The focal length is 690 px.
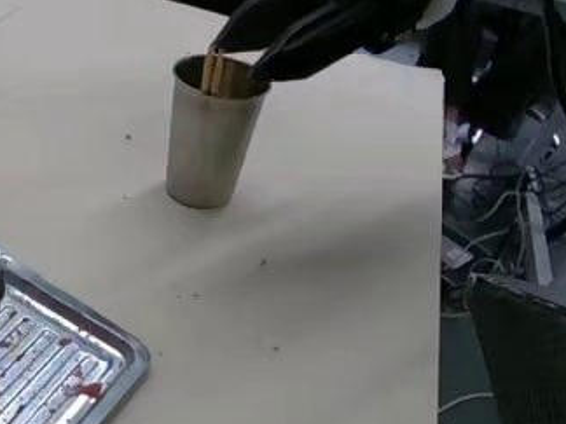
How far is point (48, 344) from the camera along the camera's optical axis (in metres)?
0.315

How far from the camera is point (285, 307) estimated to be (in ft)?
1.268

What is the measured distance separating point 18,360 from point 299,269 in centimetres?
17.9

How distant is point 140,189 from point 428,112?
0.313 meters

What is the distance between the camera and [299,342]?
0.367 metres

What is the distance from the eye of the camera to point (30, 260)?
1.197 ft

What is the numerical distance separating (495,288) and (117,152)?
407mm

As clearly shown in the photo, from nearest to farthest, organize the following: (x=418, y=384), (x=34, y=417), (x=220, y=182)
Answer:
(x=34, y=417) < (x=418, y=384) < (x=220, y=182)

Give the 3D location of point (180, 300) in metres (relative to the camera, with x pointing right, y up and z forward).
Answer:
(-0.058, -0.049, 0.369)

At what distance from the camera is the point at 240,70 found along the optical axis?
15.97 inches

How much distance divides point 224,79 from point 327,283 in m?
0.136

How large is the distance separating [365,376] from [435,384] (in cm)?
3.9

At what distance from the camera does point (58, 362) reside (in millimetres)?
308

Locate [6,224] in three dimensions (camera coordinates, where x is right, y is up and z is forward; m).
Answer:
(-0.165, -0.007, 0.385)

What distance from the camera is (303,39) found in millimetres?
358

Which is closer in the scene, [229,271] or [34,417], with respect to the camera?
[34,417]

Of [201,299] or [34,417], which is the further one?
[201,299]

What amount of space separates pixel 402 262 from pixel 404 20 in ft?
0.516

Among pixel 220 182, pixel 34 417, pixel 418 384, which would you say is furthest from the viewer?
pixel 220 182

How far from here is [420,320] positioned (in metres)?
0.409

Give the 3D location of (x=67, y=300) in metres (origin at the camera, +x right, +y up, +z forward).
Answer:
(-0.111, -0.045, 0.335)

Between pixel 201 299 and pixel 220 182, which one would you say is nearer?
pixel 201 299

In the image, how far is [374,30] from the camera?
365 mm
